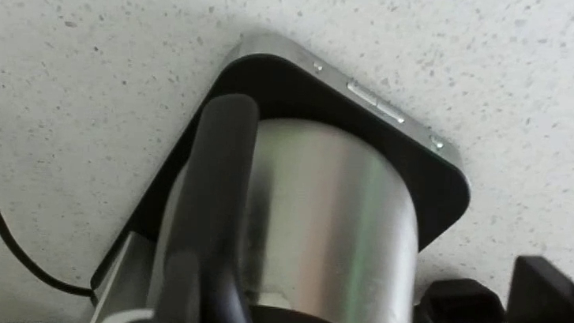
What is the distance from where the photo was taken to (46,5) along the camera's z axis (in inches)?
13.82

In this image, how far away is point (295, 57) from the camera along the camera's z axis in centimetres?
32.7

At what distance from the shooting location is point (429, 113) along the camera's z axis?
371 millimetres

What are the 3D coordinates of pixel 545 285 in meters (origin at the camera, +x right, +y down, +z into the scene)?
(0.062, 0.030, 0.143)

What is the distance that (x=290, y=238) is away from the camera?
0.869 ft

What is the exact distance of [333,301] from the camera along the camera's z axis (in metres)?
0.246

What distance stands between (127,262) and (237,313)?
0.194 meters

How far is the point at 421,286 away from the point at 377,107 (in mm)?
175

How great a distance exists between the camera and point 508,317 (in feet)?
0.522

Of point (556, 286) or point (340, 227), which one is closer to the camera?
point (556, 286)

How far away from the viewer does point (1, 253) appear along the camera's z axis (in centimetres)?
48.1

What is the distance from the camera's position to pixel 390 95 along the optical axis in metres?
0.366

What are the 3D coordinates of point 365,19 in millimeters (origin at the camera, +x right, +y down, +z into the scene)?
(44, -80, 341)

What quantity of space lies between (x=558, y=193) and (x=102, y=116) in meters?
0.308

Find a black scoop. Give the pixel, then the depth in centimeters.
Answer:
(455, 305), 42.8 centimeters

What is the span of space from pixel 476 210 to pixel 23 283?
0.386m

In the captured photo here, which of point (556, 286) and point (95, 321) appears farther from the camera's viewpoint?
point (95, 321)

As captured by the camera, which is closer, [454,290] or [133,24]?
[133,24]
